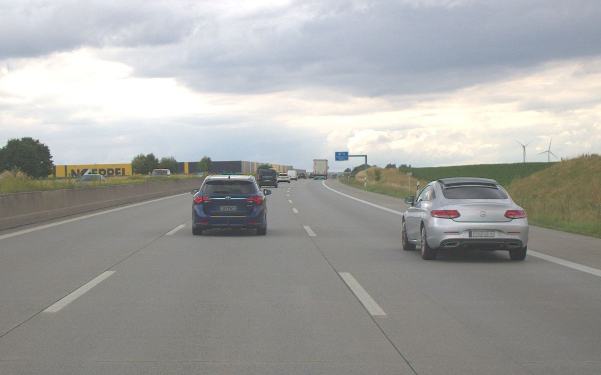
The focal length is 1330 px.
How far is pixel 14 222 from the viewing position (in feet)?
112

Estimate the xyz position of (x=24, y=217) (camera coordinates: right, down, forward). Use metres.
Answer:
(-7.39, 0.79, 35.55)

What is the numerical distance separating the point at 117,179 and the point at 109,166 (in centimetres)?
94

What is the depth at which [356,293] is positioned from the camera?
1686 centimetres

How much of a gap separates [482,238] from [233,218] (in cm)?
957

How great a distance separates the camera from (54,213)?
133 feet

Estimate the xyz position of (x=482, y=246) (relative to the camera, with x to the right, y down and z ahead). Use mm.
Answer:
(2845, 925, 20934)

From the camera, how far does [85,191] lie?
4749 cm

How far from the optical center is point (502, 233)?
20.9 metres

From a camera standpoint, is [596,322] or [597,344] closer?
[597,344]

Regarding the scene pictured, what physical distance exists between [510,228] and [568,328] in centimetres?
753

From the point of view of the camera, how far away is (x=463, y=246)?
2105cm

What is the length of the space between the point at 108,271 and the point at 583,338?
30.8 feet

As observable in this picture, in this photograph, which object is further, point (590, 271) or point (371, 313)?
point (590, 271)

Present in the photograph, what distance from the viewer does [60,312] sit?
14.3 meters

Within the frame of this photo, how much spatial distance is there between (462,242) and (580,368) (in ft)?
34.6

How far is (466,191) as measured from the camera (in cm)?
2182

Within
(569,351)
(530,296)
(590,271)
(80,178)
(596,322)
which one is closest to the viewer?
(569,351)

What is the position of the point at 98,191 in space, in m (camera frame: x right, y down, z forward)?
(-7.73, 0.16, 50.89)

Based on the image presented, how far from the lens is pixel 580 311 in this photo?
14850 mm

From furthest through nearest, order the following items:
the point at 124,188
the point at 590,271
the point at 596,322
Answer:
1. the point at 124,188
2. the point at 590,271
3. the point at 596,322

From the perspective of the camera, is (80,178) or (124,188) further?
(124,188)

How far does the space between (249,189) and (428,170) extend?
46.2m
